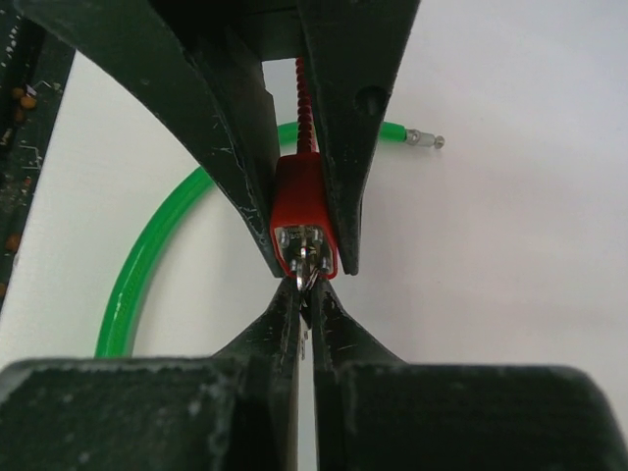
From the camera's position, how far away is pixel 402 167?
0.961 ft

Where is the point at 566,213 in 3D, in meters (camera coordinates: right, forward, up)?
(0.209, 0.351, 0.018)

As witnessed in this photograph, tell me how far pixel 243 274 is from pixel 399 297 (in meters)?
0.097

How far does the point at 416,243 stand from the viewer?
0.902ft

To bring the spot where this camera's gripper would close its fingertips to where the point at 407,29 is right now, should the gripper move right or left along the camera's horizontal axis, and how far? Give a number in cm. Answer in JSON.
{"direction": "right", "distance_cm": 2.0}

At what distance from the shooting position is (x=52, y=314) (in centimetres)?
18.0

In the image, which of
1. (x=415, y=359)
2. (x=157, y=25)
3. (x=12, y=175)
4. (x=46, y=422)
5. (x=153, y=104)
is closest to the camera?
(x=46, y=422)

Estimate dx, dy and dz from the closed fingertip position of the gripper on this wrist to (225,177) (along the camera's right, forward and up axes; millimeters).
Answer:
(-22, -33, 34)

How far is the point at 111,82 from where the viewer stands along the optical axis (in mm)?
227

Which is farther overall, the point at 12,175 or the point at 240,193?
the point at 12,175

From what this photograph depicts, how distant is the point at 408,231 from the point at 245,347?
206 mm

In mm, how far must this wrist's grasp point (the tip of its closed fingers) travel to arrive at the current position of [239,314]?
76

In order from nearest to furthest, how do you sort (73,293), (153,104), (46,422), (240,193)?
(46,422)
(153,104)
(240,193)
(73,293)

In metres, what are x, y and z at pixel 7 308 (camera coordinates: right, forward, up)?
(-0.129, 0.175, -0.031)

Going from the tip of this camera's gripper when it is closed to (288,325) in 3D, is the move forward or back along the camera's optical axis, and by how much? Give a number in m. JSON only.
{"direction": "back", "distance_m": 0.050}

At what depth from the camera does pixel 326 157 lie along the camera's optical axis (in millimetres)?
110

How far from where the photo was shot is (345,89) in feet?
0.301

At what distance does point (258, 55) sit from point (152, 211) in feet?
0.368

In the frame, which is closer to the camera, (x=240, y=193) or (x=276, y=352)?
(x=276, y=352)

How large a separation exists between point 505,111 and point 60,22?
1.204 feet

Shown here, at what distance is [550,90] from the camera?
404 millimetres

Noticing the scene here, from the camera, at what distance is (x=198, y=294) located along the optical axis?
208 mm

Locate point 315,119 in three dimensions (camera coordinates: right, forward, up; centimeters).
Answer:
(0.0, 10.1, 2.8)

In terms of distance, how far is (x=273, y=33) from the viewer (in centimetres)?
11.8

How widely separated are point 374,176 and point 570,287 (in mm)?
180

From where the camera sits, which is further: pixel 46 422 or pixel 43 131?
pixel 43 131

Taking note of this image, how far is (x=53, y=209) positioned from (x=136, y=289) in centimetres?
5.6
